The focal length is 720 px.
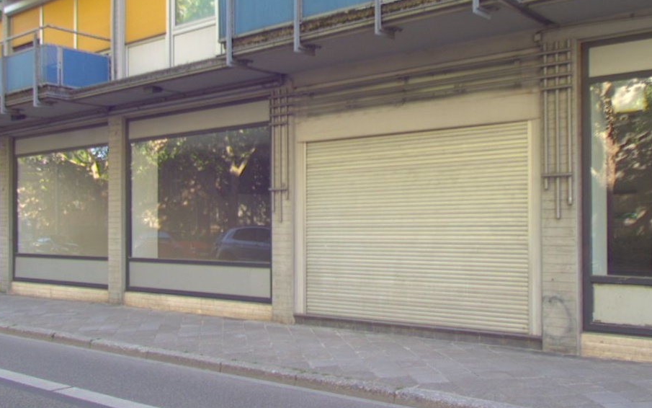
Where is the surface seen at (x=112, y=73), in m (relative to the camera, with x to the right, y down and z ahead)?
(-3.89, -2.32, 12.85)

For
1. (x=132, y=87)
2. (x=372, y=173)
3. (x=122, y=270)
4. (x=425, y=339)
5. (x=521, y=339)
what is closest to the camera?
(x=521, y=339)

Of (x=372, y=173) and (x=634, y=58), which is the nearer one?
(x=634, y=58)

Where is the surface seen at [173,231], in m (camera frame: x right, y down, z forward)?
(-4.12, 0.72, 19.01)

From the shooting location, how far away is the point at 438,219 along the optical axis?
9146 mm

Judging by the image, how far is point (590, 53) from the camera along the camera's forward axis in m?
8.07

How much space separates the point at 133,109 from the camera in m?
12.4

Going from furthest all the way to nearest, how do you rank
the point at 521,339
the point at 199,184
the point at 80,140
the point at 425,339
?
the point at 199,184, the point at 80,140, the point at 425,339, the point at 521,339

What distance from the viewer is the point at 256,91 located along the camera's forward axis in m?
10.9

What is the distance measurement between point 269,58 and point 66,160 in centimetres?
807

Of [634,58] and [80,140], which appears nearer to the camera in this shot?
[634,58]

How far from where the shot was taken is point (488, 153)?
28.9ft

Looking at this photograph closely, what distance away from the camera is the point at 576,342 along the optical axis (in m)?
8.07

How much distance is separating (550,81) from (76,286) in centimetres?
965

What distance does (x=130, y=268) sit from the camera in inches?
502

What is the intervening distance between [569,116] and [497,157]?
0.95m

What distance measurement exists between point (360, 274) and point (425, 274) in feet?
3.12

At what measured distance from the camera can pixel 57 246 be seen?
1608 centimetres

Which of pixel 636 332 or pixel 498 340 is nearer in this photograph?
pixel 636 332

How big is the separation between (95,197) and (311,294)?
8723mm

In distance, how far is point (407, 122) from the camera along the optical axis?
9423 mm

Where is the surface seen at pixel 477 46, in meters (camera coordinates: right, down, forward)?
(1.78, -1.82, 8.82)

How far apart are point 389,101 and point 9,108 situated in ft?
24.0
